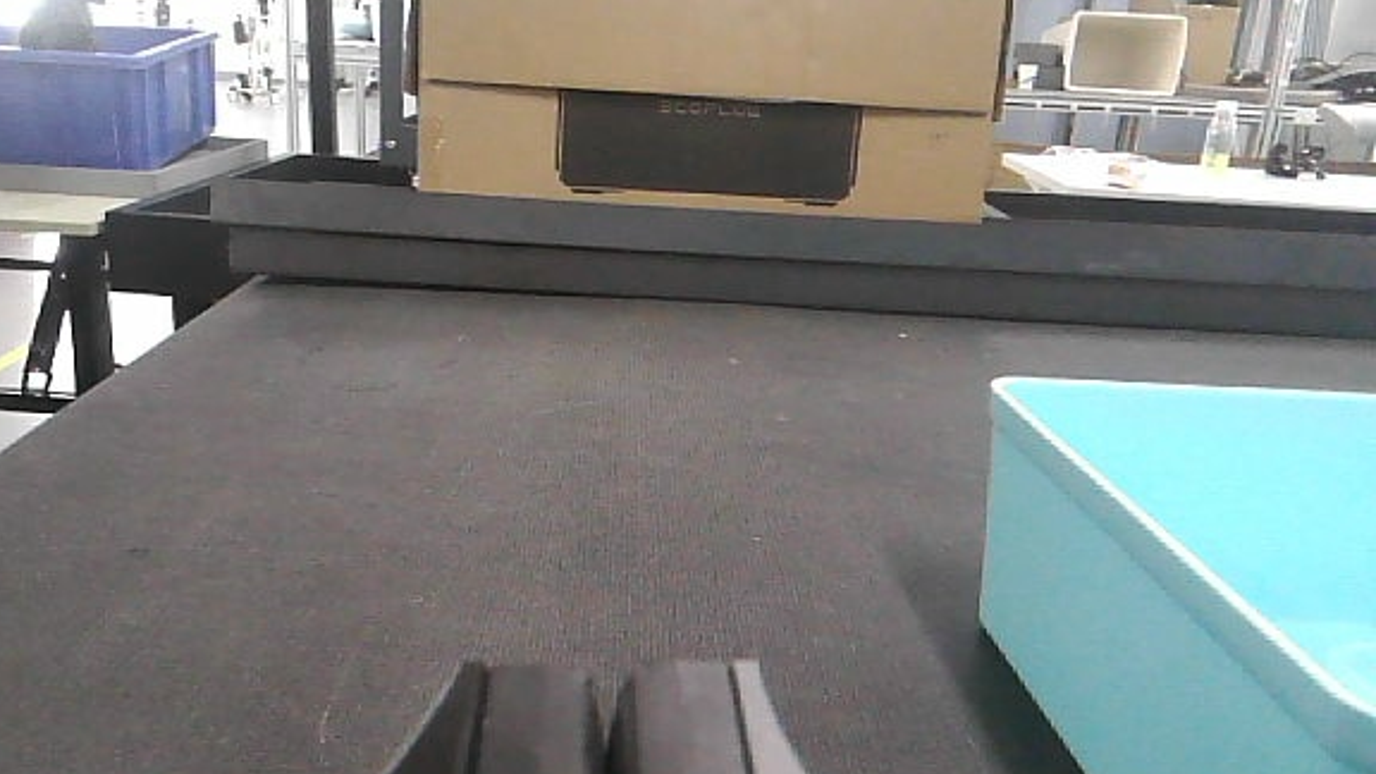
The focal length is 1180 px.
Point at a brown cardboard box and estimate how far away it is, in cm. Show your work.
Pixel: (708, 63)
Endpoints: (419, 50), (1001, 85)
Apparent size = √((1001 - 419)² + (85 - 50)²) = 583 px
Real size ≈ 46.6 cm
Distance from the camera = focal length · real size / apparent size = 1180 · 46.6 / 583 = 94.3 cm
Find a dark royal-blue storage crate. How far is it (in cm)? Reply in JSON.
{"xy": [75, 96], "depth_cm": 149.0}
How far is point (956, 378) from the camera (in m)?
0.81
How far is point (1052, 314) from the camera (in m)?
0.97
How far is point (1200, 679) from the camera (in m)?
0.32
